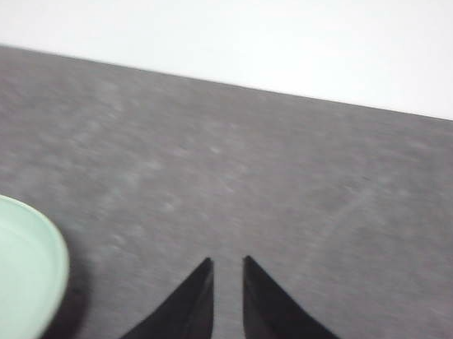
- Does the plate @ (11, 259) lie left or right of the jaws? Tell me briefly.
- Looks like left.
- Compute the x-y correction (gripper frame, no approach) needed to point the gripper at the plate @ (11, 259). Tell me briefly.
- You'd move 15.5 centimetres left and 7.8 centimetres down.
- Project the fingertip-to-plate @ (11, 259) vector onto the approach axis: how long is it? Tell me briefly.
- It's 12.6 centimetres.
